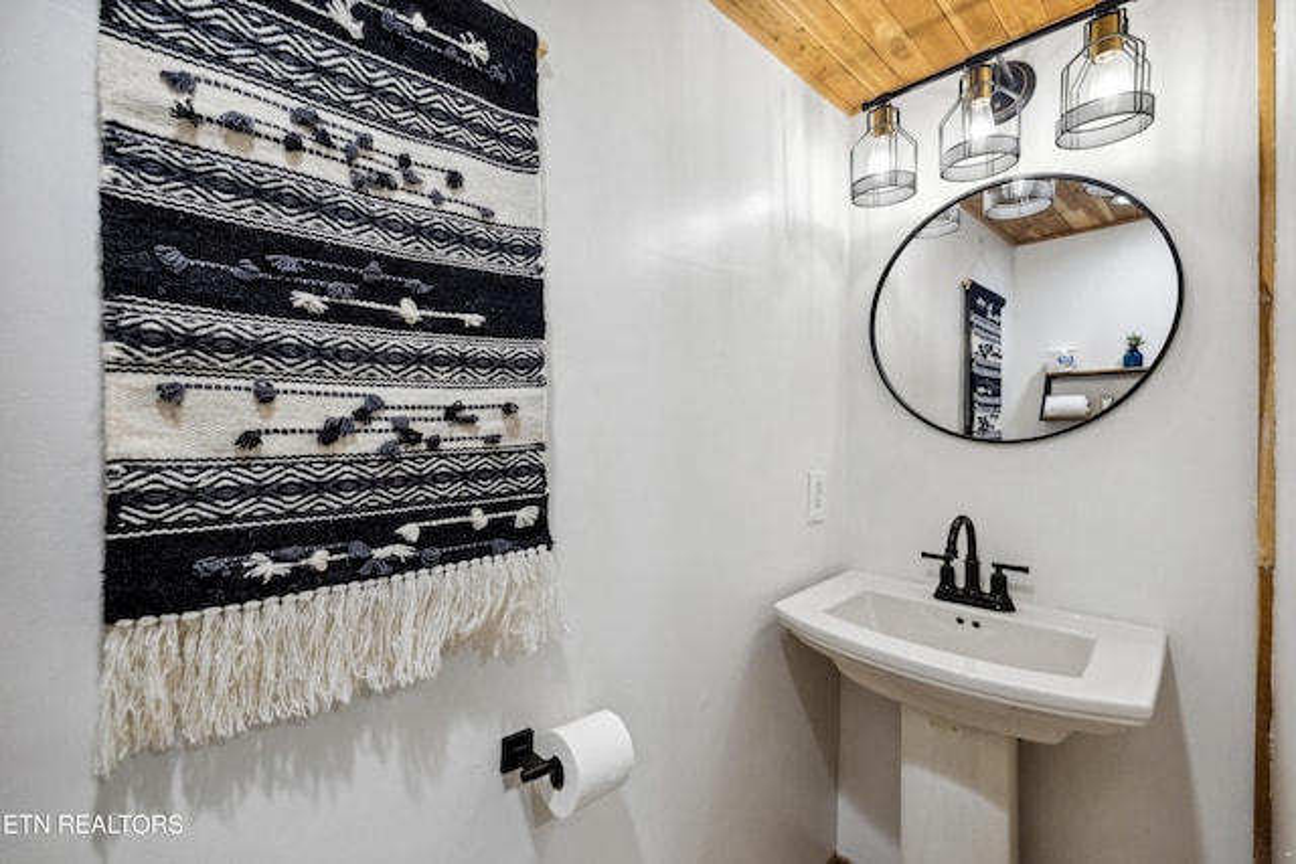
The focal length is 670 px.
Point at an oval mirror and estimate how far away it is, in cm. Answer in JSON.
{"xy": [1027, 308], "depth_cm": 112.4}
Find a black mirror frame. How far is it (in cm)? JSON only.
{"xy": [962, 199], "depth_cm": 117.9}
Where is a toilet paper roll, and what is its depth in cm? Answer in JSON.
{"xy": [586, 759], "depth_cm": 77.2}
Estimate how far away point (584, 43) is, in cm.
85.1
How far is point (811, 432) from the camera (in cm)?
123.5
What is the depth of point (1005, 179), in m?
1.139
